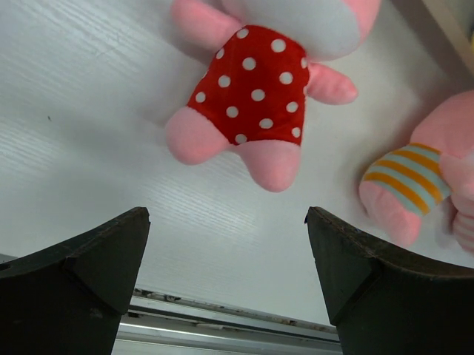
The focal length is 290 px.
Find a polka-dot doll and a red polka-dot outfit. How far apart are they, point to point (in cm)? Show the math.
Polka-dot doll: pixel (244, 109), depth ≈ 19.4 cm
Red polka-dot outfit: pixel (250, 94), depth ≈ 19.0 cm
Gap across the image ≈ 1.0 cm
Depth gap = 19.4 − 19.0 = 0.4 cm
Straight-line distance = √(gap across the image² + depth gap²) = √(1.0² + 0.4²) = 1.1 cm
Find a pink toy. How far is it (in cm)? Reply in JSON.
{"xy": [417, 175], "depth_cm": 27.8}
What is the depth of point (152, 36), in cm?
20.6
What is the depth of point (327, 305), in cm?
12.1
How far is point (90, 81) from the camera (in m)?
0.199
